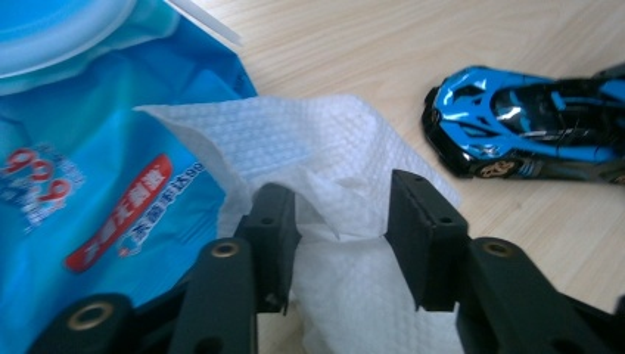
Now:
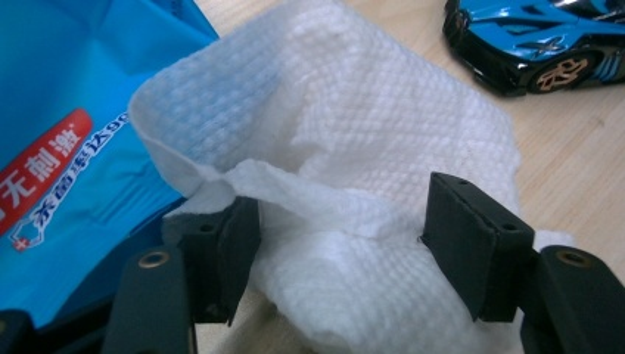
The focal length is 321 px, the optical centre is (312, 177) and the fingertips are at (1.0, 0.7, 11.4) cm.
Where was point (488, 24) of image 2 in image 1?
[453, 124]
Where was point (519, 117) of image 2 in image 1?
[467, 193]
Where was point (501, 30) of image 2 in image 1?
[461, 130]
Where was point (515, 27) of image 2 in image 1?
[470, 130]
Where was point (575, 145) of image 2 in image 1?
[500, 220]
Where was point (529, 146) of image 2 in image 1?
[470, 217]
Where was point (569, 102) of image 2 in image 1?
[501, 187]
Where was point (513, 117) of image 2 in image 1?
[463, 193]
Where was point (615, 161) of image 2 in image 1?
[524, 235]
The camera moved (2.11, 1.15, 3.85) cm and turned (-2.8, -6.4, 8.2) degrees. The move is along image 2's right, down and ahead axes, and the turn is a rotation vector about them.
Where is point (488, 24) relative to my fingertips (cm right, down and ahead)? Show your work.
In image 1: (453, 124)
Lens distortion: small
With the camera's turn undone = (453, 124) rotated by (2.8, 6.4, -8.2) degrees = (489, 81)
Parallax in y = 81 - 24 = 57 px
Pixels from centre = 81 - 177 = -96 px
Depth = (focal length × move down - pixels from centre × move ahead) / parallax = (321 × 1.15 - (-96) × 3.85) / 57 = (369.15 - (-369.6)) / 57 = 738.75 / 57 = 13.0 cm
Right of the camera = (x - centre x) × depth / focal length = (488 - 312) × 13.0 / 321 = 7.1 cm
Down from the camera = (y - centre y) × depth / focal length = (24 - 177) × 13.0 / 321 = -6.2 cm
Offset = (right, down, depth) - fingertips = (7.1, -6.2, 13.0) - (1.0, 0.7, 11.4) = (6.1, -6.9, 1.6) cm
Between the fingers? no
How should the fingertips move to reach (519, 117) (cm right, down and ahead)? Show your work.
In image 1: (467, 193)
Lens distortion: small
With the camera's turn undone = (467, 193) rotated by (2.8, 6.4, -8.2) degrees = (514, 151)
Parallax in y = 151 - 117 = 34 px
Pixels from centre = 151 - 177 = -26 px
Depth = (focal length × move down - pixels from centre × move ahead) / parallax = (321 × 1.15 - (-26) × 3.85) / 34 = (369.15 - (-100.1)) / 34 = 469.25 / 34 = 13.8 cm
Right of the camera = (x - centre x) × depth / focal length = (519 - 312) × 13.8 / 321 = 8.9 cm
Down from the camera = (y - centre y) × depth / focal length = (117 - 177) × 13.8 / 321 = -2.6 cm
Offset = (right, down, depth) - fingertips = (8.9, -2.6, 13.8) - (1.0, 0.7, 11.4) = (7.9, -3.3, 2.4) cm
Between the fingers? no
